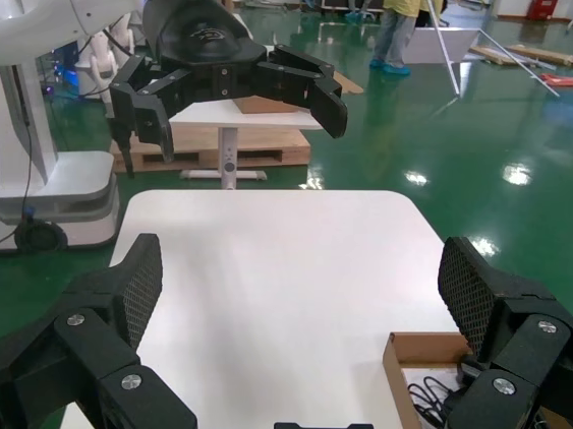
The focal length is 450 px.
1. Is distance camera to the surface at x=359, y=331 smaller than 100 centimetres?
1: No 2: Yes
2
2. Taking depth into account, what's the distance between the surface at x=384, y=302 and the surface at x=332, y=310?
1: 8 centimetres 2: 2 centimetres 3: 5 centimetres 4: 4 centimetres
1
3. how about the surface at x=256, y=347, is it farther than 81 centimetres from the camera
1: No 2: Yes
1
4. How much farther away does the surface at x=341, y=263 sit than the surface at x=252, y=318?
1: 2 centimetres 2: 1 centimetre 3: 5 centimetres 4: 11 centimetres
4
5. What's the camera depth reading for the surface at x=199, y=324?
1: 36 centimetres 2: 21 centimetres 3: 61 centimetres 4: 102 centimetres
3
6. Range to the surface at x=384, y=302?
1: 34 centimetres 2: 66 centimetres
2
